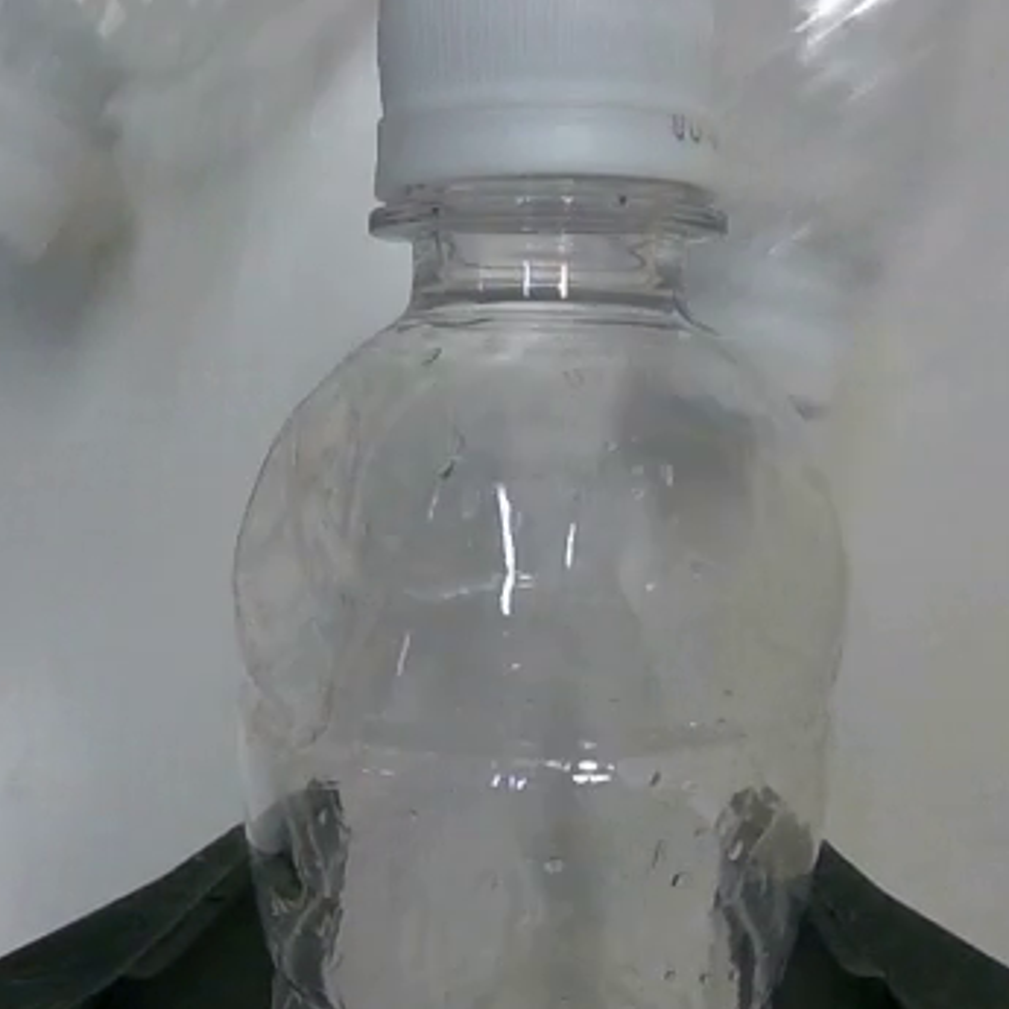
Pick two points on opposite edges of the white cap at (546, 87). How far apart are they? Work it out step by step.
Physical size ≈ 2.7 cm
Opposite edges: (384, 87), (712, 87)
Apparent size = 712 - 384 = 328 px
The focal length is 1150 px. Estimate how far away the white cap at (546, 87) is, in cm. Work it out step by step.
Distance = focal length × physical size / apparent size = 1150 × 2.7 / 328 = 9.5 cm
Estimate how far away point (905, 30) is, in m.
0.217
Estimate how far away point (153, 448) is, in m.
0.210
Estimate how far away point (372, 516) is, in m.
0.092
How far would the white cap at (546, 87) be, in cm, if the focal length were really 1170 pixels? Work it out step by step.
Distance = focal length × physical size / apparent size = 1170 × 2.7 / 328 = 9.6 cm
